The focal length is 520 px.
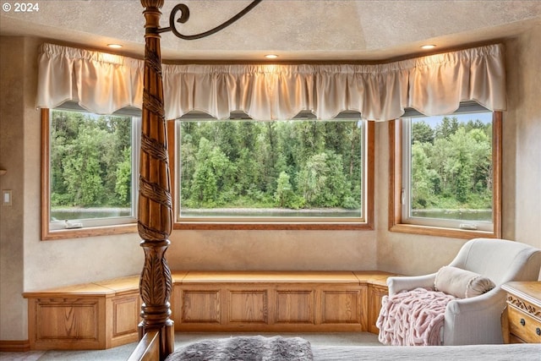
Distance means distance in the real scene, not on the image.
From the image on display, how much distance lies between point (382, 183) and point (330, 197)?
51 cm

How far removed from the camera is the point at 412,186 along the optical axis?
482cm

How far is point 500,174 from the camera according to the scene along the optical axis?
412 centimetres

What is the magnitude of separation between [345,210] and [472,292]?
1839mm

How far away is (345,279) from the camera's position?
14.7ft

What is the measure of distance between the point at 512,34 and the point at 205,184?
9.66ft

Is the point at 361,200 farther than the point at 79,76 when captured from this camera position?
Yes

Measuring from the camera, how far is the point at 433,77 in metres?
4.41

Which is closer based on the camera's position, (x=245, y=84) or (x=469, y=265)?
(x=469, y=265)

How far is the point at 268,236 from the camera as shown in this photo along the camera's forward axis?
4930 mm

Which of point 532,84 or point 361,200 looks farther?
point 361,200

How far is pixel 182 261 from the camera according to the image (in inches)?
194

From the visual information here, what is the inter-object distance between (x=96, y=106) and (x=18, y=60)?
68 centimetres

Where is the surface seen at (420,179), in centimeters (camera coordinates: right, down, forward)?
(138, -1, 475)

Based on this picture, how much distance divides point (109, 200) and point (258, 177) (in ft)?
4.60

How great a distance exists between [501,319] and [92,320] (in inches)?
115

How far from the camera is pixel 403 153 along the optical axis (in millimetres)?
4824

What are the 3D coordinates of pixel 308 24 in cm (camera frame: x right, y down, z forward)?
(31, -129, 428)

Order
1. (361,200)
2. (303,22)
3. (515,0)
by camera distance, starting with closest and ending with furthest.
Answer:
1. (515,0)
2. (303,22)
3. (361,200)

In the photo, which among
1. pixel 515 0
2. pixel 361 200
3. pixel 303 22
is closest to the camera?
pixel 515 0

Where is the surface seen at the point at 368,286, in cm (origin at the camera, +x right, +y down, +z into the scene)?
(84, 90, 442)

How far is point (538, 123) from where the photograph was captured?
3.75 meters

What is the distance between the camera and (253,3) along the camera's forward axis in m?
1.80
